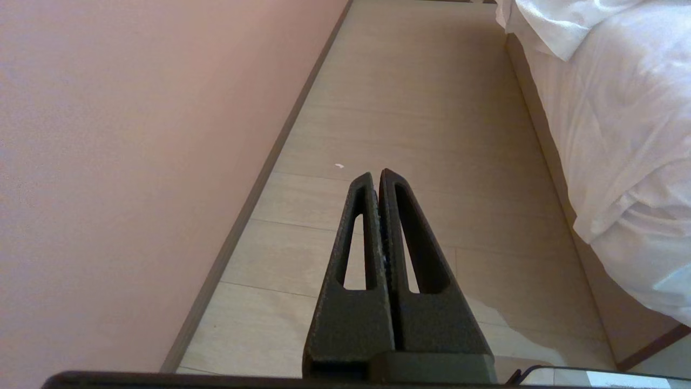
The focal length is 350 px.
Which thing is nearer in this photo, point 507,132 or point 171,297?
point 171,297

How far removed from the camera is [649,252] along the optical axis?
1.438ft

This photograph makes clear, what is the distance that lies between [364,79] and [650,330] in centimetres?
124.1

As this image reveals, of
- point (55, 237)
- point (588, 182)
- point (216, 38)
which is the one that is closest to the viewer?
point (55, 237)

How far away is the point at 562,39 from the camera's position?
0.607m

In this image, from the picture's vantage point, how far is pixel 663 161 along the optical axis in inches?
15.89

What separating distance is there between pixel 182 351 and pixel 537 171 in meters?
1.106

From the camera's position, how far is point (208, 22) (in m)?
0.680

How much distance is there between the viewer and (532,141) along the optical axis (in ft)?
4.009

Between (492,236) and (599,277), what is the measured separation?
0.250m

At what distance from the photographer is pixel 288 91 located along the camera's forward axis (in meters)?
1.192

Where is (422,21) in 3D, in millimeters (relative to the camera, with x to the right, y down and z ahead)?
(413, -978, 1914)

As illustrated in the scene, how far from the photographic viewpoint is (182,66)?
618mm

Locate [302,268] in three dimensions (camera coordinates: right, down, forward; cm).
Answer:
(-11.1, 16.8, 87.8)

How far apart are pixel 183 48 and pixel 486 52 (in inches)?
58.93

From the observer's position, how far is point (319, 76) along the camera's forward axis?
151.0 cm

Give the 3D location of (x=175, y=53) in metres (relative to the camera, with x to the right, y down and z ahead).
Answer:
(-0.293, -0.252, 0.597)

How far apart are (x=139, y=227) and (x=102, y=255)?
0.079 meters

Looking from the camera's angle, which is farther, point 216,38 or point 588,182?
point 216,38

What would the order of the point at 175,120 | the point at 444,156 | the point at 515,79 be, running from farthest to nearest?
the point at 515,79, the point at 444,156, the point at 175,120

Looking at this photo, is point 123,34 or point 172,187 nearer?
point 123,34

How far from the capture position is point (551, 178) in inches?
43.48

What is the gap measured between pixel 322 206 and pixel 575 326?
2.223 ft
